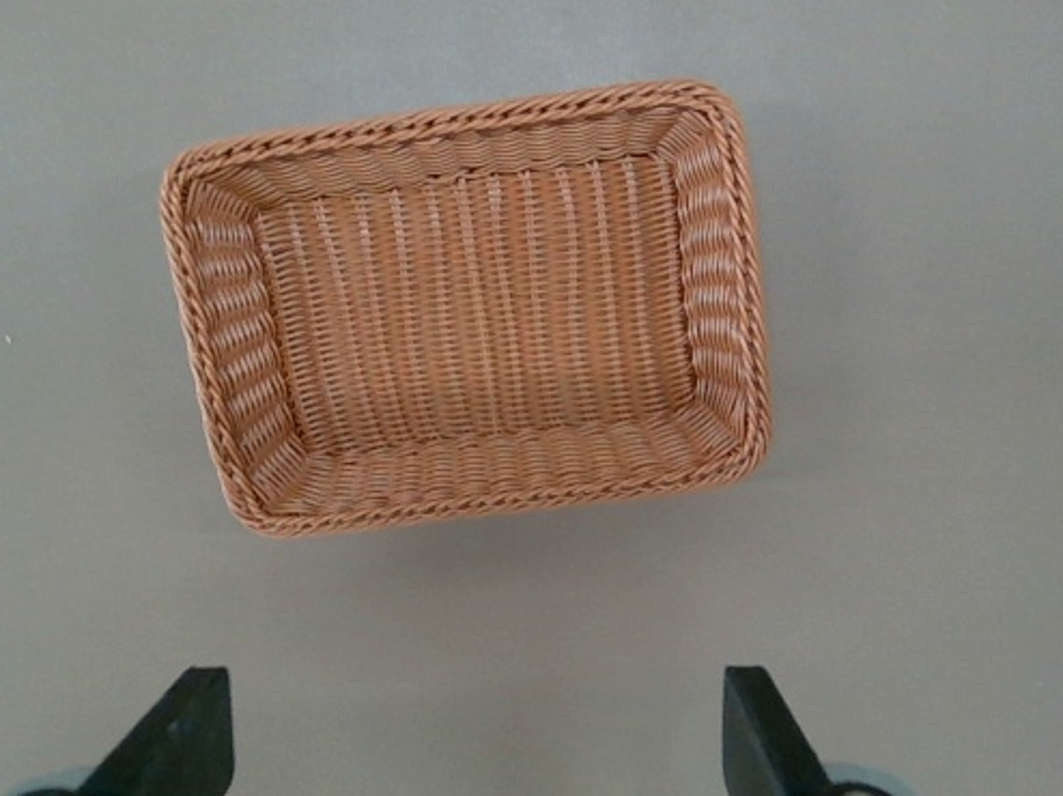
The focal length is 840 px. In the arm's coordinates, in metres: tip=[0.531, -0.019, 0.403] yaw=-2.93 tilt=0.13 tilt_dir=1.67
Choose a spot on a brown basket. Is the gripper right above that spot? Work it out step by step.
Brown basket: pixel (205, 274)
Where the gripper would land: (524, 335)
Offset right in the picture: about -0.193 m
Offset up in the picture: about 0.049 m
Picture right, in the arm's axes = (cos(yaw), sin(yaw)) = (cos(-2.93), sin(-2.93)) = (-0.978, -0.210)
Picture up, in the arm's axes = (-sin(yaw), cos(yaw)) = (0.210, -0.978)
Move = offset right * picture right + offset up * picture up = -0.193 * (-0.978, -0.210) + 0.049 * (0.210, -0.978) = (0.199, -0.007) m
Goal = tip + move = (0.531, -0.019) + (0.199, -0.007) = (0.730, -0.026) m
Length of the move = sqrt(0.199^2 + (-0.007)^2) = 0.199 m
Lined up (within 0.02 m)? 0.199 >= 0.02, so no
